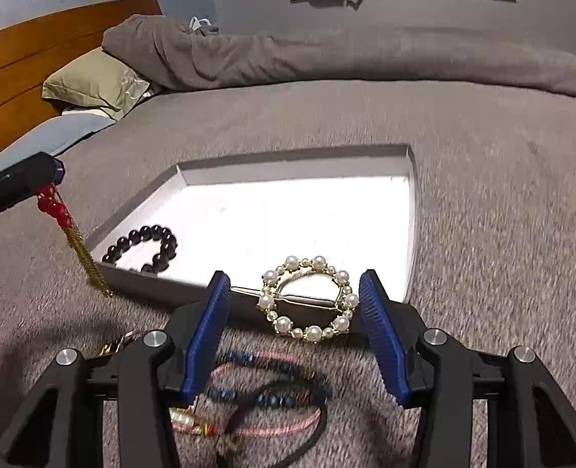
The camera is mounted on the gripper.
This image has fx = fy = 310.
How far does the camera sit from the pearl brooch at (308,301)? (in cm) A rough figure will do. 15 centimeters.
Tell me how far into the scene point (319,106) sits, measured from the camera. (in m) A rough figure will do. 0.58 meters.
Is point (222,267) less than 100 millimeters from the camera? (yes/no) No.
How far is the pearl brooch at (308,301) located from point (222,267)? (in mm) 116 millimeters.
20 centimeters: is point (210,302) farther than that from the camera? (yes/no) No.
